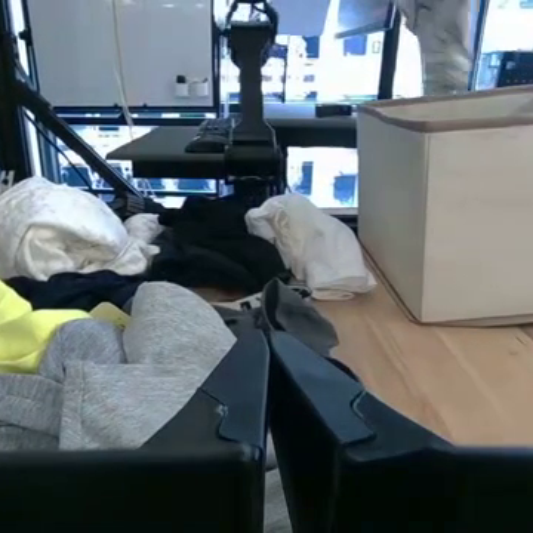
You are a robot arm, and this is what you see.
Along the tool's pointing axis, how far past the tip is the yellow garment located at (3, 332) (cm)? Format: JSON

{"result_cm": 13.4}

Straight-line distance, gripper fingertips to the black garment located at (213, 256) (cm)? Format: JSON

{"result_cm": 43.9}

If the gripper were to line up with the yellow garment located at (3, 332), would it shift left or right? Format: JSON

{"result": "left"}

